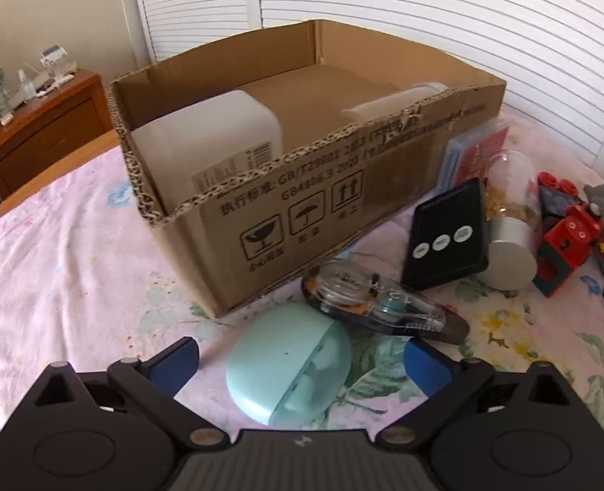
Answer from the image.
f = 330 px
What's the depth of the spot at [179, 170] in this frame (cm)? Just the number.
17.0
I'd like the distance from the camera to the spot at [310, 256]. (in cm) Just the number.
17.7
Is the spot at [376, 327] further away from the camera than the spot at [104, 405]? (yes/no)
yes
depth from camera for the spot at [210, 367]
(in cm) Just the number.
14.9
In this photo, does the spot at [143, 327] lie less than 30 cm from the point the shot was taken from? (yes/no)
yes
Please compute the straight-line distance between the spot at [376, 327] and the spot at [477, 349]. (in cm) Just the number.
6.1
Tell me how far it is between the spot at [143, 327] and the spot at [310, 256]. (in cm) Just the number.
10.3
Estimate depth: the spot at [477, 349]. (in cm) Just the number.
14.7
